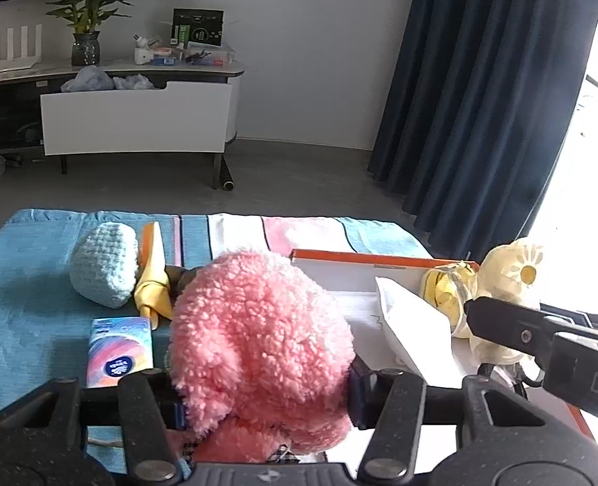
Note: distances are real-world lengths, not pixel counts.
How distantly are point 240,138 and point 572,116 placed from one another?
1304mm

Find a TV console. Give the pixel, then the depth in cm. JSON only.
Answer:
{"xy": [137, 112], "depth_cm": 105.3}

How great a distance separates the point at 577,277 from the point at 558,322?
5.932 feet

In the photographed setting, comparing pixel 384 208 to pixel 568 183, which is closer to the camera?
pixel 568 183

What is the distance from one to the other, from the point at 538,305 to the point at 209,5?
1.54 m

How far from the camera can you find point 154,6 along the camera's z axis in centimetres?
120.7

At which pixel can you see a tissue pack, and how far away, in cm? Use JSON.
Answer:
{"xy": [118, 353], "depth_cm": 26.1}

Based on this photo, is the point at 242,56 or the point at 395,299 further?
the point at 242,56

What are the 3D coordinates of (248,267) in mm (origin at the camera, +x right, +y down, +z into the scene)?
(-16, 8, 123)

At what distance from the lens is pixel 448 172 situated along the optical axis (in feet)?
4.08

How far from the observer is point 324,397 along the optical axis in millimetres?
104

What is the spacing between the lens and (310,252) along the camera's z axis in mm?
379

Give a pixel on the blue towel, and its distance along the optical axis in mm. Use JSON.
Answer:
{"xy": [11, 316], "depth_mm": 288}

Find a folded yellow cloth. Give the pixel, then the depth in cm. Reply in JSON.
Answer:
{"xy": [152, 279], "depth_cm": 33.6}

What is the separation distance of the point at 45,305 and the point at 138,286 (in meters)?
0.10

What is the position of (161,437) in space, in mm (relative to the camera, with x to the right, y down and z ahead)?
(-27, 38, 66)

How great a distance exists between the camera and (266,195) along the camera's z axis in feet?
4.66

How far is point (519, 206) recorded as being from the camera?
3.180 feet

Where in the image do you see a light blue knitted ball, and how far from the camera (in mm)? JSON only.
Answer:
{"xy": [103, 266], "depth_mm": 299}

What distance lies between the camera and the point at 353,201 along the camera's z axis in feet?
4.96

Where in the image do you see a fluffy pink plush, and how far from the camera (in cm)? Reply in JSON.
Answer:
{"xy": [260, 347], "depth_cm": 10.5}

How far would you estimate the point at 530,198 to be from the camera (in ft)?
3.06
